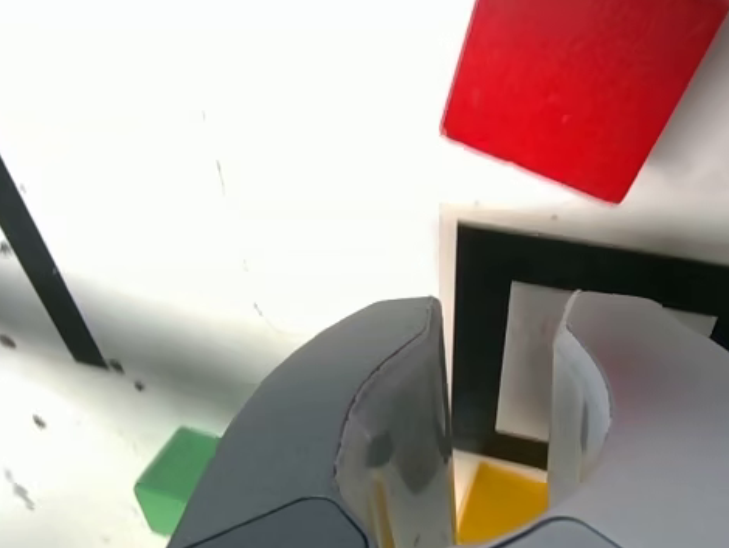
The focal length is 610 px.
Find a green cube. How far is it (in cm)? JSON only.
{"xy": [165, 486], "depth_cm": 27.7}
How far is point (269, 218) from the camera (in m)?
0.200
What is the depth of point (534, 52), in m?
0.113
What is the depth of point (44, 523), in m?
0.453
